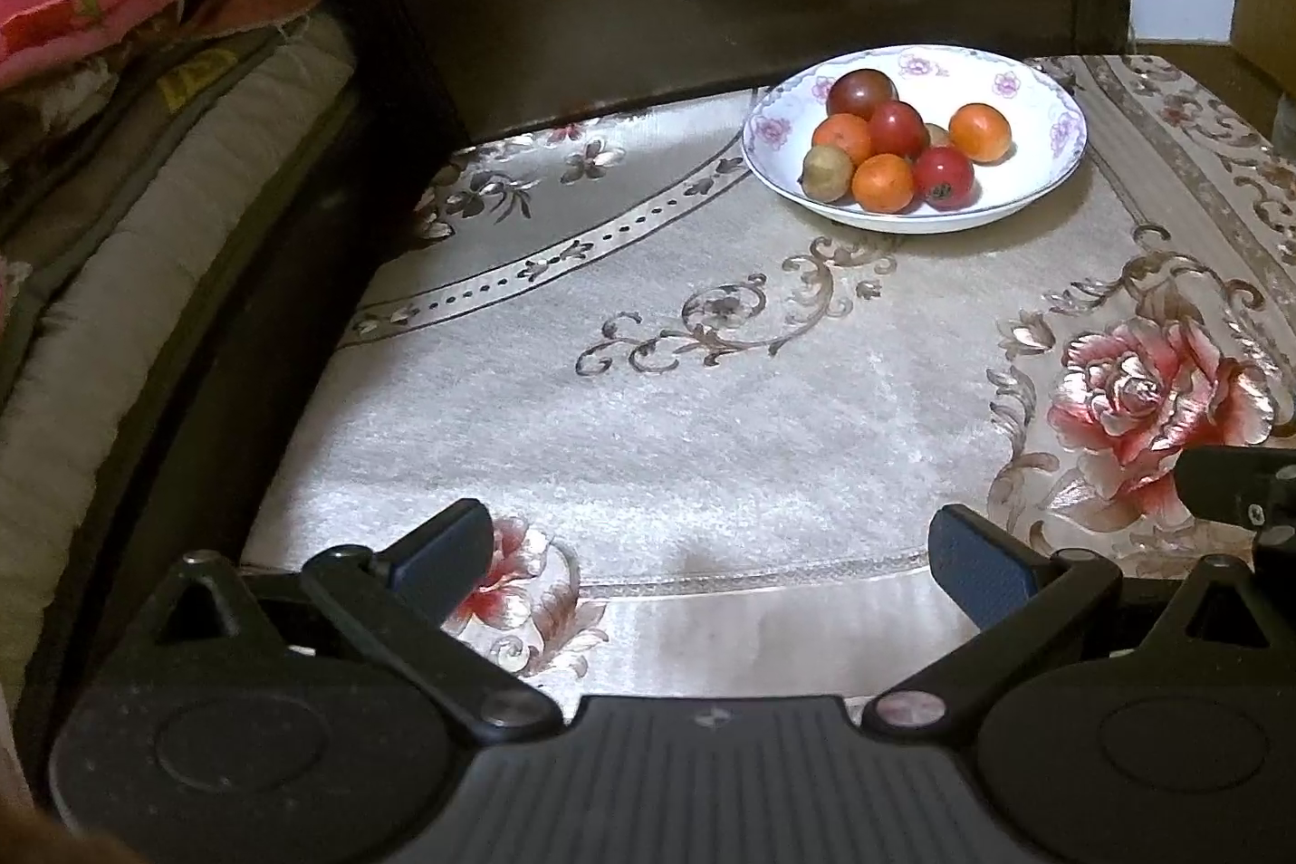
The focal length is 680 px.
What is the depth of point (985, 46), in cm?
40.4
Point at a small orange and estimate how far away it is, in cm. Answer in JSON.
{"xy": [883, 182], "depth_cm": 29.8}
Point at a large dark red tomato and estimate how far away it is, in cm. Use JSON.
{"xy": [858, 92], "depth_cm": 33.6}
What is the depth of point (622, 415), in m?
0.271
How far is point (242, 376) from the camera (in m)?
0.277
